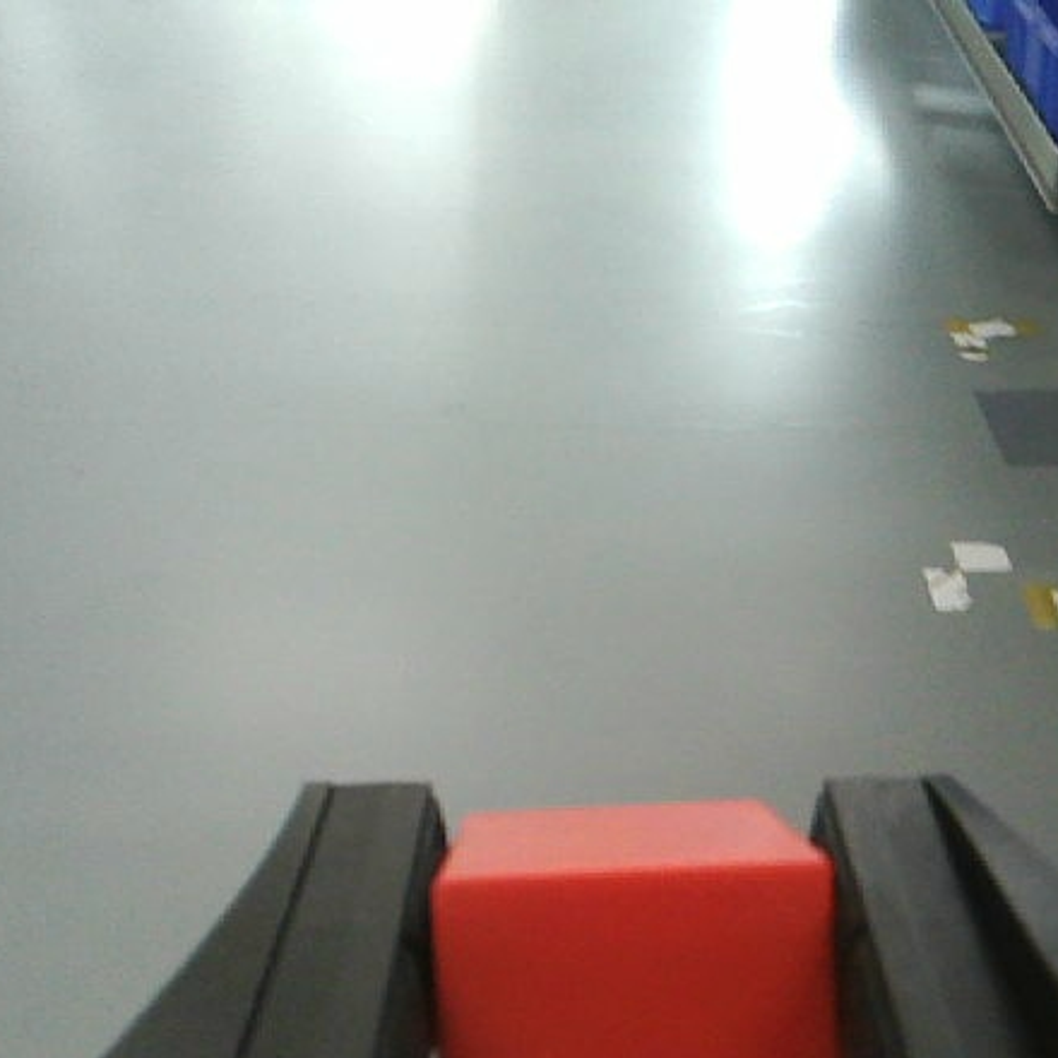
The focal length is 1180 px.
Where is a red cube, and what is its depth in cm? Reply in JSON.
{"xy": [636, 972], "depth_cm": 10.2}
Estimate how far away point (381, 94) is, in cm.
249.1
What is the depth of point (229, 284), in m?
1.96
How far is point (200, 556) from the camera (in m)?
1.52
